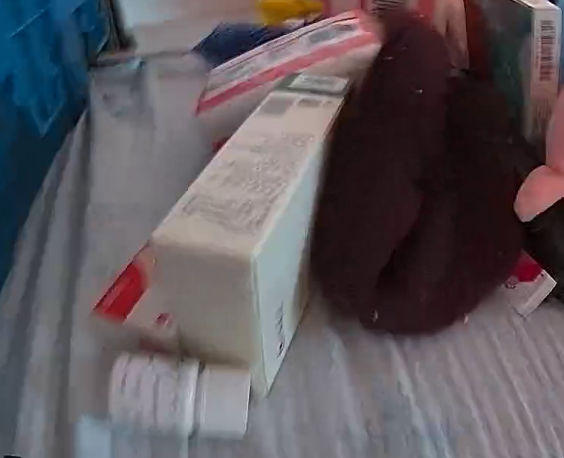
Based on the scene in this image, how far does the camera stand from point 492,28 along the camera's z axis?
0.776 feet

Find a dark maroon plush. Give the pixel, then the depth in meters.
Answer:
(409, 179), 0.187 meters

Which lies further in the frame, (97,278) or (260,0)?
(260,0)

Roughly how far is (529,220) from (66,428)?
0.741ft

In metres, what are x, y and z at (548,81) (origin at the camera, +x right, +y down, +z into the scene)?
(0.144, -0.086, 0.217)

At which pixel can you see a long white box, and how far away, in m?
(248,225), 0.140 m

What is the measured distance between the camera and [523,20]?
20.8cm

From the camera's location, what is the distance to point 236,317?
0.149 m

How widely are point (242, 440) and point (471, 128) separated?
173mm

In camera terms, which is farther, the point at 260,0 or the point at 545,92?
the point at 260,0

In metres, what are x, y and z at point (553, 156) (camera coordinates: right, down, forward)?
(0.130, -0.040, 0.198)

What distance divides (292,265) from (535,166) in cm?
13.9

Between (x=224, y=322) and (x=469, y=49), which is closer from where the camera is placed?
(x=224, y=322)

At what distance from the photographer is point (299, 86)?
21.3 cm

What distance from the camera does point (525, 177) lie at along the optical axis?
7.95 inches

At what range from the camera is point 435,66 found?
7.86 inches

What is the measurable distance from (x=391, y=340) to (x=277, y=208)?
0.093 m

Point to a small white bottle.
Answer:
(179, 397)

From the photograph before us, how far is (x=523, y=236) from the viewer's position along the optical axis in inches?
7.98

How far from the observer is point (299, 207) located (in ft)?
0.534
